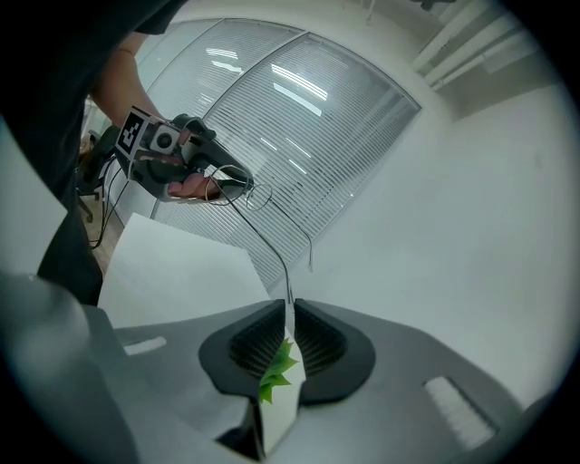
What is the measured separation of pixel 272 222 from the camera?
2.567ft

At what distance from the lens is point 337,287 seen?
2.324ft

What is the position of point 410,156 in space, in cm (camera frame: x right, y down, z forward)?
(74.3, -46.4, 62.5)

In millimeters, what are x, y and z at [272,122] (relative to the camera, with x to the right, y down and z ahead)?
(-101, -623, 665)

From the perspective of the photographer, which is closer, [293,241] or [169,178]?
[169,178]

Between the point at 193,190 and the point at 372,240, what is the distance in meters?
0.802

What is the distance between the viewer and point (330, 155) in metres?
0.714

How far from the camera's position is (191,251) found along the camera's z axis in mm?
495

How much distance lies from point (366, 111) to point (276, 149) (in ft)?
2.069

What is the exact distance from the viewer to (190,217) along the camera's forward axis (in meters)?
0.757

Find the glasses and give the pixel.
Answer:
(283,260)

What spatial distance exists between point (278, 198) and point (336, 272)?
53.4 cm

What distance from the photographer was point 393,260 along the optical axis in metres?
0.511

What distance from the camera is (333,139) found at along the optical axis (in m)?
0.690

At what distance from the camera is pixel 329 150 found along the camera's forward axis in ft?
2.320

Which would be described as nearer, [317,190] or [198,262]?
[198,262]

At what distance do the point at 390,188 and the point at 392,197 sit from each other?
0.178 ft

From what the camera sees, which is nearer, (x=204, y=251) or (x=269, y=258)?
(x=204, y=251)
